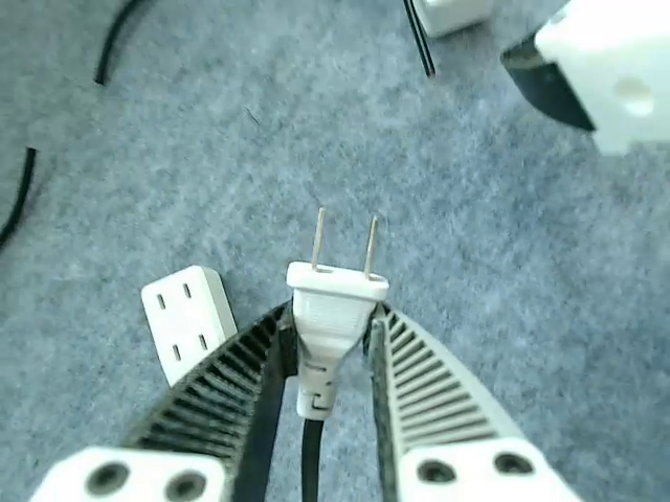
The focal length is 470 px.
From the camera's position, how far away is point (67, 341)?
0.23 meters

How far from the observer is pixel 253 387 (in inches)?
3.85

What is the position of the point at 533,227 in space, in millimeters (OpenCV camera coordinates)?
(80, -10, 192)

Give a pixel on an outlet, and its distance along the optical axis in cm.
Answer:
(190, 319), 19.3 cm

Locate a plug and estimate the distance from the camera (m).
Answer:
(337, 294), 0.123 m

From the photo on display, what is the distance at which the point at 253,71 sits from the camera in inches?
9.14

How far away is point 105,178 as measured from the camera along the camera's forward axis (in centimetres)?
23.9

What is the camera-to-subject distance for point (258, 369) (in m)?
0.10

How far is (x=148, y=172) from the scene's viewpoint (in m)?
0.23

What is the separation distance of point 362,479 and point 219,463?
0.13m

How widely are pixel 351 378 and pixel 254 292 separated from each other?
5.6 cm

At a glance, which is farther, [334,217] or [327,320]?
[334,217]

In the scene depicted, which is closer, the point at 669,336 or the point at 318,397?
the point at 318,397

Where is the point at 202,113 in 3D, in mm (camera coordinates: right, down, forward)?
(-65, -68, 234)

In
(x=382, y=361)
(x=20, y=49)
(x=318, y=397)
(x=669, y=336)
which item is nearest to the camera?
(x=382, y=361)

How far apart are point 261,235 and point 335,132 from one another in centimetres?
5.8

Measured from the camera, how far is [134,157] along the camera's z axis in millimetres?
237

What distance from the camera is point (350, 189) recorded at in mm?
210

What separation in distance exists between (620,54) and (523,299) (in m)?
0.10
